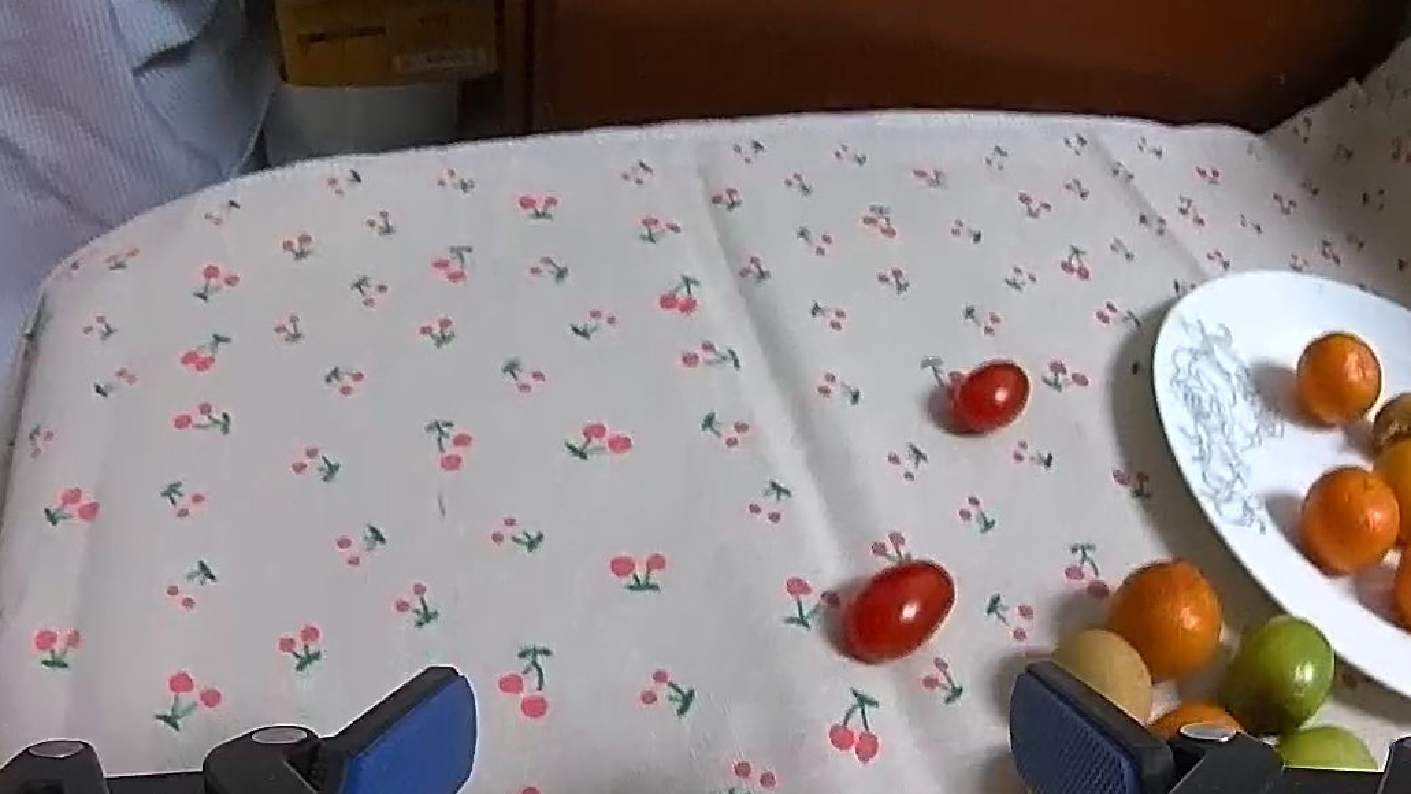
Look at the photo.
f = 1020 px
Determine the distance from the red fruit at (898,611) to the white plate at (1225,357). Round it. approx. 18 centimetres
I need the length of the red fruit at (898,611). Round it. approx. 3 centimetres
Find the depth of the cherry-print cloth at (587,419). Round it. approx. 29 centimetres
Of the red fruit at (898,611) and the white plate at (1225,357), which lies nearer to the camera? the red fruit
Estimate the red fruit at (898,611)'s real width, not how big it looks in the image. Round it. approx. 2 centimetres
